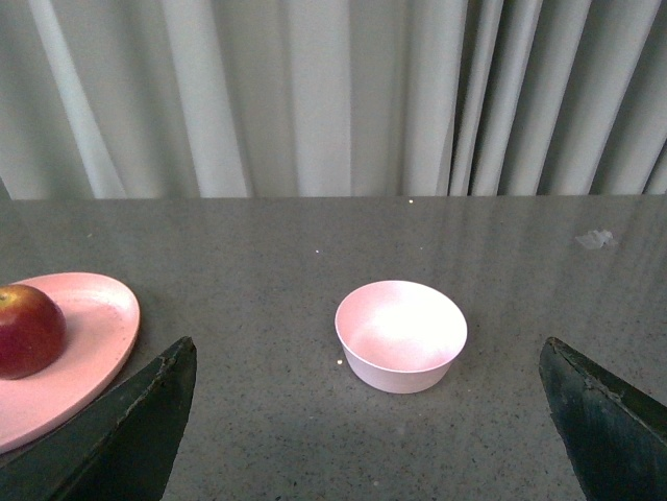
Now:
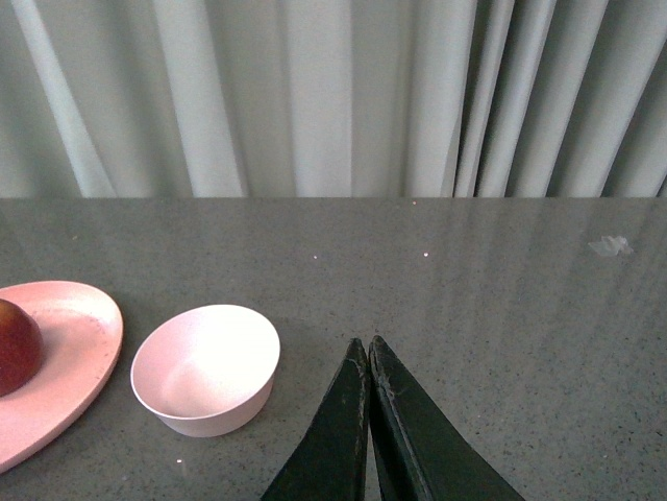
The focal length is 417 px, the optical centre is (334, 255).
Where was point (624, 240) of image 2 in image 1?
[609, 234]
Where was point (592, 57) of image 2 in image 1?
[576, 63]
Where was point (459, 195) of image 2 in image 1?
[453, 194]
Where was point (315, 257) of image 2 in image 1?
[317, 251]
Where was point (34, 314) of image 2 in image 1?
[57, 303]
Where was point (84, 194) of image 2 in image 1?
[97, 195]
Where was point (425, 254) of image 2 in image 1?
[421, 247]
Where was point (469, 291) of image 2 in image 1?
[462, 281]
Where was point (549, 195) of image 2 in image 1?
[539, 193]
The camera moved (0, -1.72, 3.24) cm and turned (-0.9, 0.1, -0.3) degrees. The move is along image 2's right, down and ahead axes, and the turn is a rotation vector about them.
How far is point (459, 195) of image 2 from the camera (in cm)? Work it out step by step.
In image 1: (453, 194)
Lens distortion: small
Without the rotation = (453, 194) rotated by (0.9, -0.1, 0.3) degrees = (453, 188)
Parallax in y = 188 − 195 = -7 px, too small to triangulate
Depth ≈ 67.9 cm
